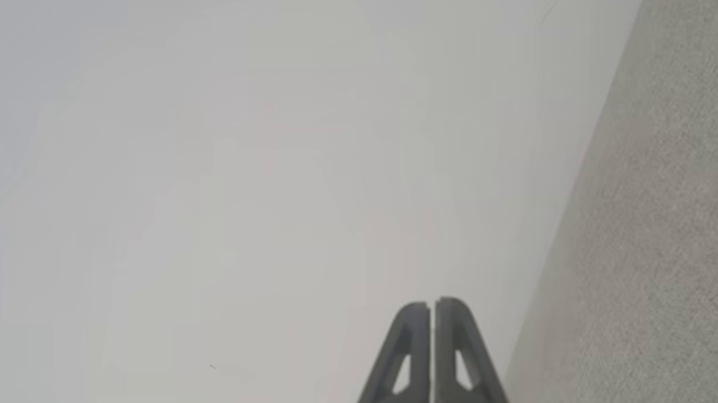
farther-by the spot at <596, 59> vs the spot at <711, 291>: 12.0 in
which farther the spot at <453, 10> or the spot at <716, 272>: The spot at <453, 10>
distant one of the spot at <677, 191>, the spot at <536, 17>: The spot at <536, 17>
